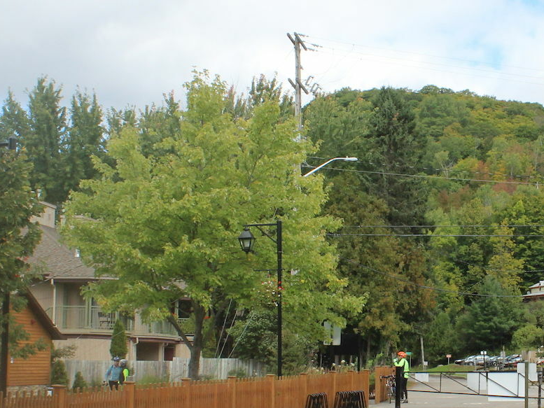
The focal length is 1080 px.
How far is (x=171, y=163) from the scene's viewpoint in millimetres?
33588

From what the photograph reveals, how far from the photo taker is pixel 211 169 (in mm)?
32182

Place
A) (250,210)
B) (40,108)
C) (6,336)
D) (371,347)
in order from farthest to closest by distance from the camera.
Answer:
(40,108) → (371,347) → (250,210) → (6,336)

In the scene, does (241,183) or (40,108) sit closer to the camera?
(241,183)

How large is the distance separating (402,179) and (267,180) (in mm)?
41260

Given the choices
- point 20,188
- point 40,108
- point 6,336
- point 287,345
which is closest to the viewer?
point 20,188

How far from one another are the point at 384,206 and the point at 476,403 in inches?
786

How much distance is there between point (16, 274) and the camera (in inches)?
712

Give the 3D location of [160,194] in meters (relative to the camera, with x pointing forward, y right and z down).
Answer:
(31.71, -3.12, -0.26)

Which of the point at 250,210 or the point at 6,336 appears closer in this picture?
the point at 6,336

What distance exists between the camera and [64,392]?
20.0 metres

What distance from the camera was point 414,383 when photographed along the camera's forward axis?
4953cm

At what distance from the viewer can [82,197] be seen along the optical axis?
3480cm

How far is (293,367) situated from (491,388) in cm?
878

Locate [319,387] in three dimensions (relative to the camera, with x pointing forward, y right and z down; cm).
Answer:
(3260, 144, 556)

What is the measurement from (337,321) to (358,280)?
22.2 meters

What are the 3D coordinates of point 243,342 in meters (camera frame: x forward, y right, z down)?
(48.68, -1.21, 6.20)

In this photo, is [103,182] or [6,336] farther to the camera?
[103,182]

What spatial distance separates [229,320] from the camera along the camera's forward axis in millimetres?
49031

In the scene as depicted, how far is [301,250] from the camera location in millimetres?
33087

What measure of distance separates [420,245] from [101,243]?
37738 mm

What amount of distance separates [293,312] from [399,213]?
3749 centimetres

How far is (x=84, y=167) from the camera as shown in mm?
77903
